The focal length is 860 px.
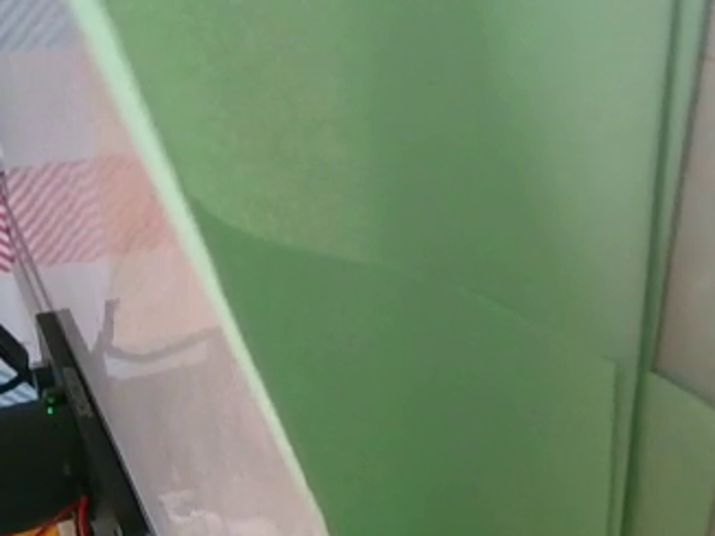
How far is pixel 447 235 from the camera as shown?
0.080m

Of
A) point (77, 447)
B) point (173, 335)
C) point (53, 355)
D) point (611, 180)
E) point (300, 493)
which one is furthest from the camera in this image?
point (53, 355)

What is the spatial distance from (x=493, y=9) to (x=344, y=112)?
0.050 ft

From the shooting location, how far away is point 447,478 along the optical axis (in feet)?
0.274

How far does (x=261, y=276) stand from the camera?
0.261ft

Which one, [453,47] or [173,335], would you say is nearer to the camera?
[453,47]

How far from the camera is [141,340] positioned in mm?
266

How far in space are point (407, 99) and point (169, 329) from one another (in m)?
0.163

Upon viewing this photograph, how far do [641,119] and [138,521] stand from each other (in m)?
0.318

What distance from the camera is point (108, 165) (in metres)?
0.261

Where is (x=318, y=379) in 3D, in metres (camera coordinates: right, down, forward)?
(-0.004, 0.011, 0.081)

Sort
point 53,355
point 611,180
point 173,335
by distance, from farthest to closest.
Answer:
1. point 53,355
2. point 173,335
3. point 611,180

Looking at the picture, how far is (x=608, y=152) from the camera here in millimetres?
69

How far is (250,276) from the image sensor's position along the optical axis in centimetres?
7.9

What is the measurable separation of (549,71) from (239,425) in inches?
5.16

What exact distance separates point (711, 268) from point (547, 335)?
18mm

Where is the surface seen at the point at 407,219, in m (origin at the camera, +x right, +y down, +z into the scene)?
(0.005, -0.004, 0.080)

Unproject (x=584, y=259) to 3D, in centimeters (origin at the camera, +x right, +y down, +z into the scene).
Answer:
(1.9, -0.1, 7.3)

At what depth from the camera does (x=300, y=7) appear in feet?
0.248

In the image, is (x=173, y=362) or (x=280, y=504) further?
(x=173, y=362)

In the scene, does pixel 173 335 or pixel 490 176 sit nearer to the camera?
pixel 490 176

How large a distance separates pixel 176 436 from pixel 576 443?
0.621ft

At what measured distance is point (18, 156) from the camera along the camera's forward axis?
0.498 m
